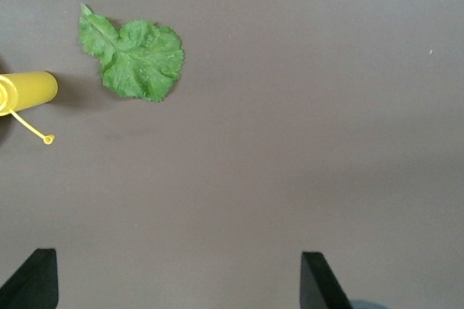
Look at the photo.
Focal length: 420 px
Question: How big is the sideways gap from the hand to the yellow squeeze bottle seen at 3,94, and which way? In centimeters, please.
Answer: 21.7 to the left

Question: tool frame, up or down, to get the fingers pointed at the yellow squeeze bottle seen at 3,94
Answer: up

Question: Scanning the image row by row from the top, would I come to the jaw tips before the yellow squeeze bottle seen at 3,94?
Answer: no

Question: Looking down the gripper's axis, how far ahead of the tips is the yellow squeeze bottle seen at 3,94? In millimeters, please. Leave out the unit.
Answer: 308

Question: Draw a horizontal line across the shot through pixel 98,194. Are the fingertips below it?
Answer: yes

